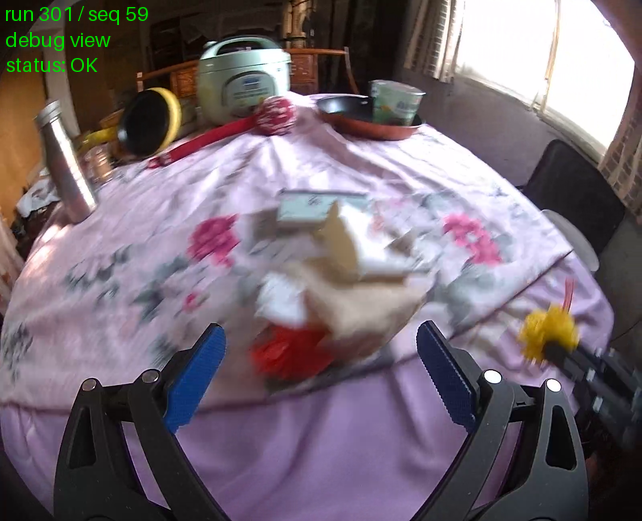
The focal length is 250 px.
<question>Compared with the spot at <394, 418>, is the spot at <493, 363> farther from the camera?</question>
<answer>yes</answer>
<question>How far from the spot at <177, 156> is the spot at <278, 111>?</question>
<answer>20.3 cm</answer>
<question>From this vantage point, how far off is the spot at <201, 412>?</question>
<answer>13.4 cm</answer>
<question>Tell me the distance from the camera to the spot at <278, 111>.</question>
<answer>39.5 cm</answer>
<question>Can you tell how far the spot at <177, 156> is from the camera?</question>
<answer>37.1 cm</answer>
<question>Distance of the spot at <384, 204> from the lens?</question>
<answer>29.7 cm</answer>
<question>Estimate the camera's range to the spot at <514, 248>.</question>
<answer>25.8 cm</answer>
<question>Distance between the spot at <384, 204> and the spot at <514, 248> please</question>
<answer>19.2 cm</answer>
